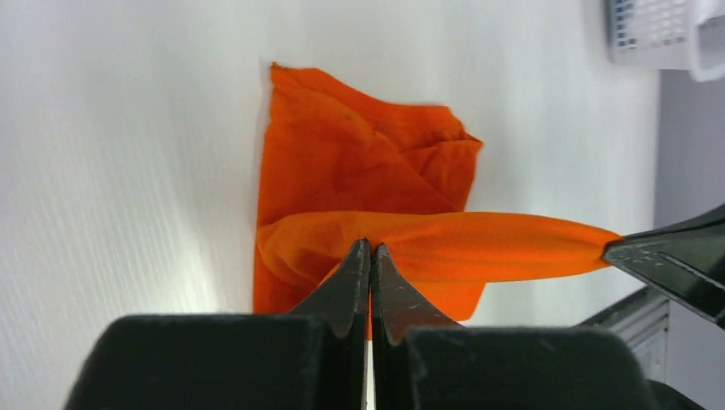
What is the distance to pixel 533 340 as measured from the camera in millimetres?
33

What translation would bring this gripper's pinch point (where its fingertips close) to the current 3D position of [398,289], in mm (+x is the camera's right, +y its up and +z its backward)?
(8, -2, 54)

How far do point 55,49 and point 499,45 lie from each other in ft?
1.279

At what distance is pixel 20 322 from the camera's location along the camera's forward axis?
230mm

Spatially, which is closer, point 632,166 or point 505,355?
point 505,355

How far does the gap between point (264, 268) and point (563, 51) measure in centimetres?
44.2

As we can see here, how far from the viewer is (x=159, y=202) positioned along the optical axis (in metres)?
0.260

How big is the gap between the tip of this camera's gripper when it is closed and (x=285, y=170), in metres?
0.169

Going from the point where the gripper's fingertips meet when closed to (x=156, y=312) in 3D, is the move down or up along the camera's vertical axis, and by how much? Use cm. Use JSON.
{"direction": "down", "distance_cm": 5.9}

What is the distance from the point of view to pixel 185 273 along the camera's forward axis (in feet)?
0.898

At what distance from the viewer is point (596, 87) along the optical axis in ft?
1.649

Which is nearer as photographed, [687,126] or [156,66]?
[156,66]

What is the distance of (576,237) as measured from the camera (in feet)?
0.837

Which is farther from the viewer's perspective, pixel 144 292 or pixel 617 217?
pixel 617 217

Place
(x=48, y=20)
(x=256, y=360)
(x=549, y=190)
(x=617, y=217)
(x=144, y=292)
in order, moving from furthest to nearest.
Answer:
(x=617, y=217) → (x=549, y=190) → (x=144, y=292) → (x=48, y=20) → (x=256, y=360)

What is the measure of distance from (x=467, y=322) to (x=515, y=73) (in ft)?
0.955

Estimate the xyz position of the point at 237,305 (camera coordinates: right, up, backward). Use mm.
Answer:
(-105, -81, -295)

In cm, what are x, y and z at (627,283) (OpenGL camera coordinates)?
(43.3, -13.1, -61.0)

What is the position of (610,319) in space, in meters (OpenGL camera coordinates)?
(0.396, -0.187, -0.598)

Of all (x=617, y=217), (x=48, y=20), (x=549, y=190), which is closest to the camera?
(x=48, y=20)

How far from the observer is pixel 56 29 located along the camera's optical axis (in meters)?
0.222

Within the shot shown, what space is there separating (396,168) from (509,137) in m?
0.172

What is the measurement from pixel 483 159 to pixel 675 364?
2.184 ft

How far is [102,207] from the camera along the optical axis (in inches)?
9.59

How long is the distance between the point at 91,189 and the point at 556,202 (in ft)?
1.624

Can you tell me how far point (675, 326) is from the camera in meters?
0.701

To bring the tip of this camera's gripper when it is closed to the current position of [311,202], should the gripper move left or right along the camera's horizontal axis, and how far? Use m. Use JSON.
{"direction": "left", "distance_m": 0.047}
